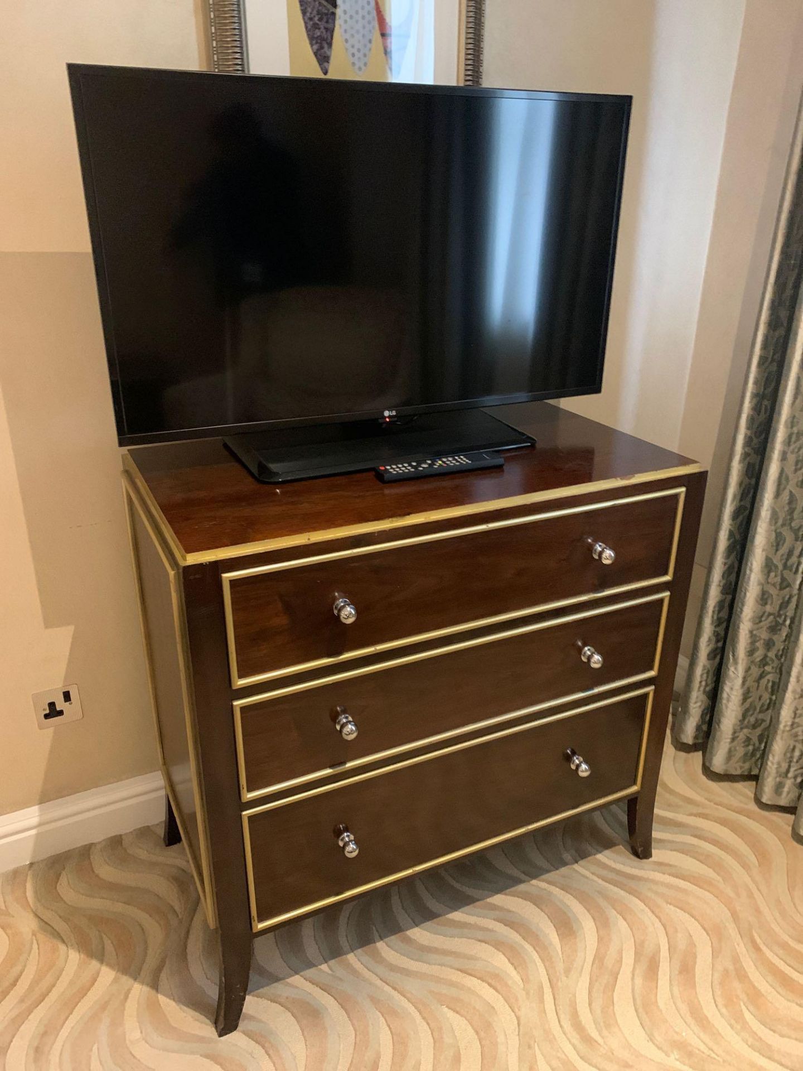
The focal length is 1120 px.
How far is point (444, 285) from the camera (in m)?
1.670
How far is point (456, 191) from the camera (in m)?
1.633
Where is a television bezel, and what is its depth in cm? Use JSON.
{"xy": [346, 85], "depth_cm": 151.7}
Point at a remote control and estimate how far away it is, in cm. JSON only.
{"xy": [437, 466], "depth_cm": 162.2}
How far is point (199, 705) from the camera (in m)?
1.445
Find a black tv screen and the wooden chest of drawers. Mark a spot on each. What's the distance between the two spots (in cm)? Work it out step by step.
Black tv screen: pixel (344, 245), depth ~ 158.7 cm
Wooden chest of drawers: pixel (402, 661), depth ~ 155.9 cm
Offset across the image ~ 59.1 cm
Depth offset = 158.7 - 155.9 = 2.8 cm
Total distance = sqrt(offset across the image**2 + depth offset**2) = sqrt(59.1**2 + 2.8**2) = 59.2 cm
